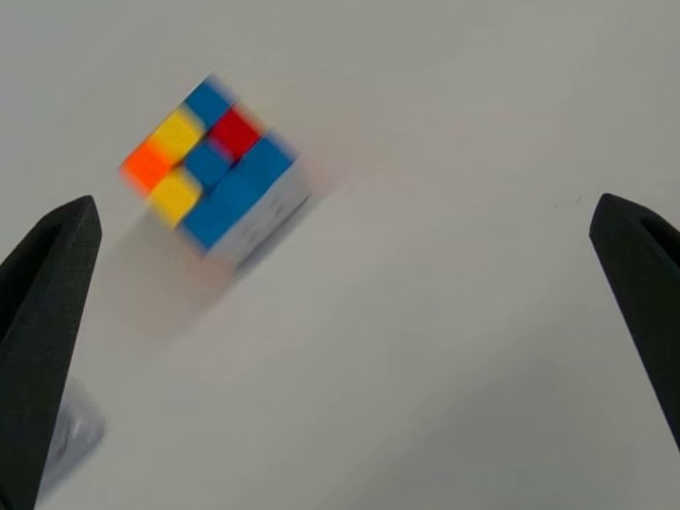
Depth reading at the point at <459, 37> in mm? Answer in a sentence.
It's 328 millimeters away.
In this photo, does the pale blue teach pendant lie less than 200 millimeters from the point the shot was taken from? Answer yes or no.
There isn't a pale blue teach pendant in this view.
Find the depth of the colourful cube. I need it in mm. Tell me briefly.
About 271 millimeters.
